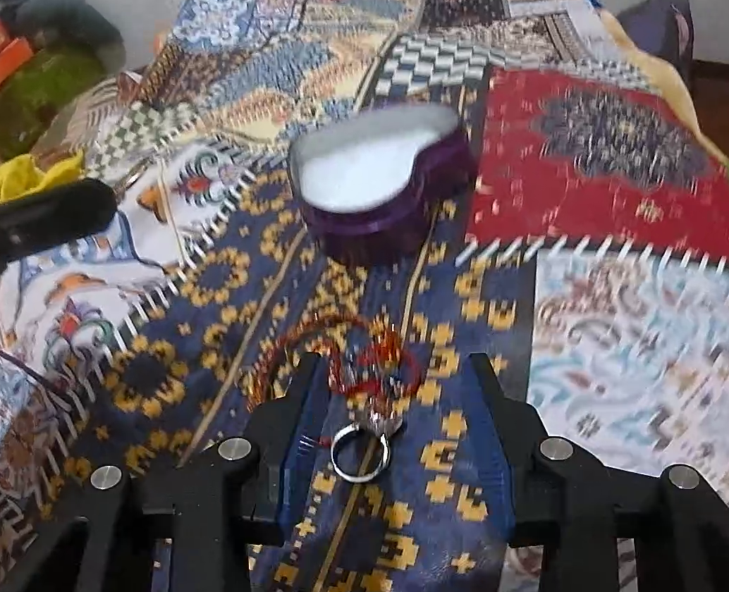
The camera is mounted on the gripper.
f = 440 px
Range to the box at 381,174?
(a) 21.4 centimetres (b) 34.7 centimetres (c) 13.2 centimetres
a
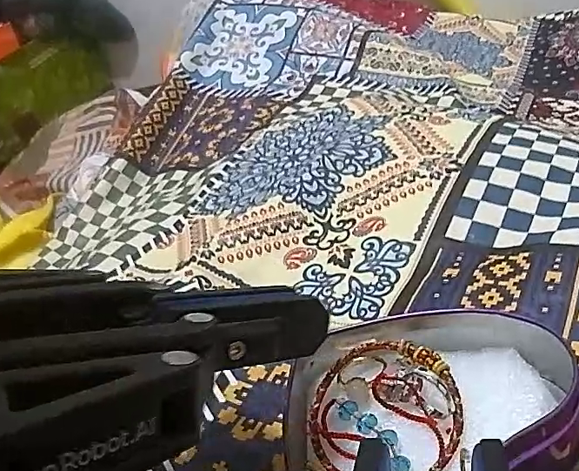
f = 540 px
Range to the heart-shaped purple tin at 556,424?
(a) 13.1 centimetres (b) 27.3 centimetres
a
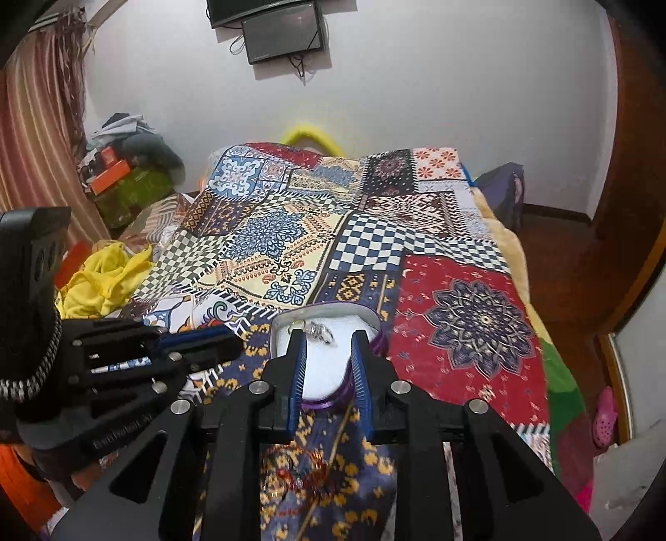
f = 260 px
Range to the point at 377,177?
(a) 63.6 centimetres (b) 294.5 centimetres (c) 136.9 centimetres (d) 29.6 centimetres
a
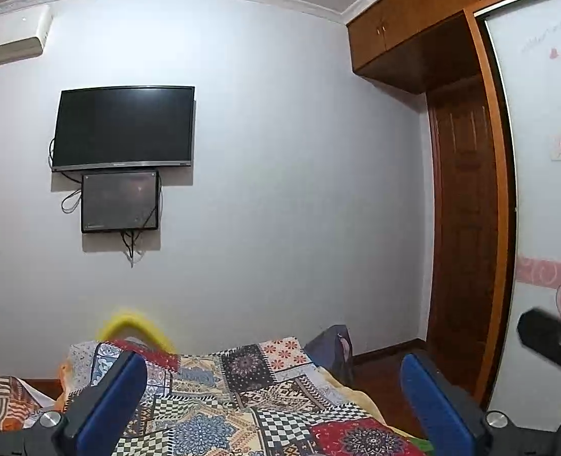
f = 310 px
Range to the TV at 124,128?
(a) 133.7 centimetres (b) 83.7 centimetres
a
